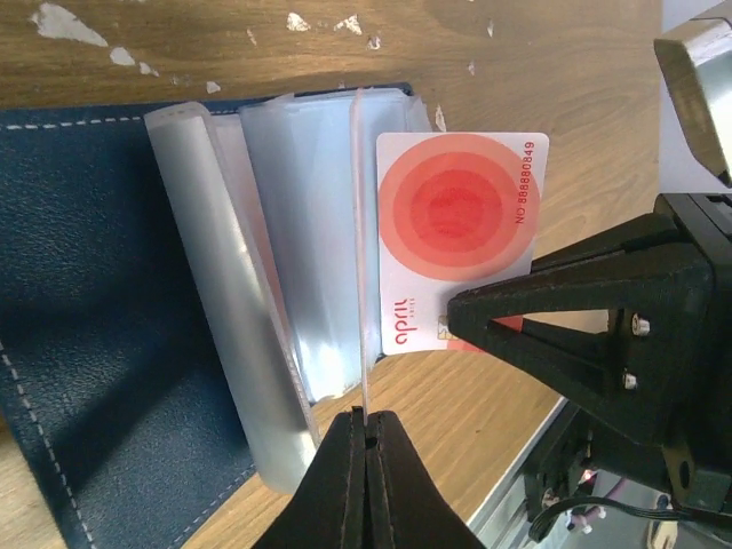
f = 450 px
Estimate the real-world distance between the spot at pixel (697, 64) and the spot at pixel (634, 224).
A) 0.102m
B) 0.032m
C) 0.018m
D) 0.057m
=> D
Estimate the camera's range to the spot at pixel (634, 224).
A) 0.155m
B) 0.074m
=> A
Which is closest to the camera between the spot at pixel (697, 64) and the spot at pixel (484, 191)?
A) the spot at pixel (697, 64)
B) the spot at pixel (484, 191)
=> A
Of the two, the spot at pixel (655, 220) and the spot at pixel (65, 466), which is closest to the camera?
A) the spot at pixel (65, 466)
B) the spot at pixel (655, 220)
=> A
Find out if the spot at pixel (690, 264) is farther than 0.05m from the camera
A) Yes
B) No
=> A
